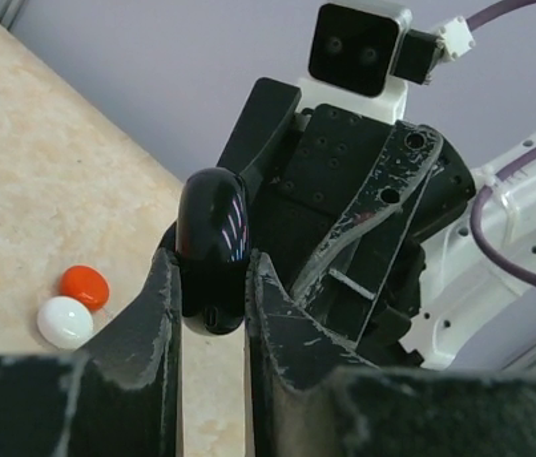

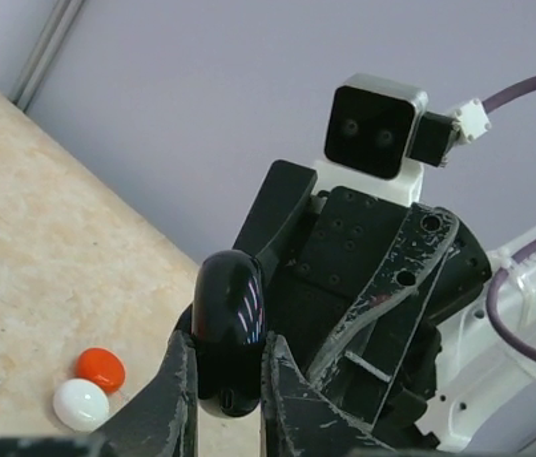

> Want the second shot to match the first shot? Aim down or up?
down
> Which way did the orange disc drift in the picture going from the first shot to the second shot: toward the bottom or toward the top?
toward the bottom
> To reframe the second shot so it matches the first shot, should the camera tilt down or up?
down
